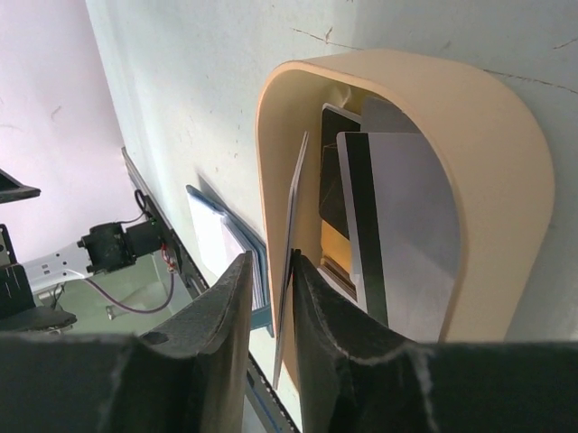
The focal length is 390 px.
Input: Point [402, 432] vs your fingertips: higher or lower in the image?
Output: In the image, point [402, 432] appears lower than the fingertips.
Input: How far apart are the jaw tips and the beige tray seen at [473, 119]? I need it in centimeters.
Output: Estimated at 8.5 cm.
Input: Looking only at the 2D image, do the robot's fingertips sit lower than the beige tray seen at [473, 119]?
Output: Yes.
